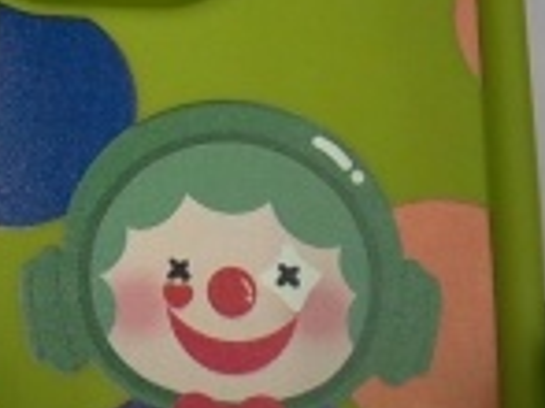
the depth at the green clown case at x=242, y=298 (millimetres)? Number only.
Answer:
83
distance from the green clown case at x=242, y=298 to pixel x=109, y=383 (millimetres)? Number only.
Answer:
16
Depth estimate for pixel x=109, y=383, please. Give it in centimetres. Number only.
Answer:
7.9
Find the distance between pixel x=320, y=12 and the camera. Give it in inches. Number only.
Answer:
3.8
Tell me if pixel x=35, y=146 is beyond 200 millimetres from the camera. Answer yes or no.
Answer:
No
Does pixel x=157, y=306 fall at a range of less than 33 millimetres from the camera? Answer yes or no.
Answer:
No
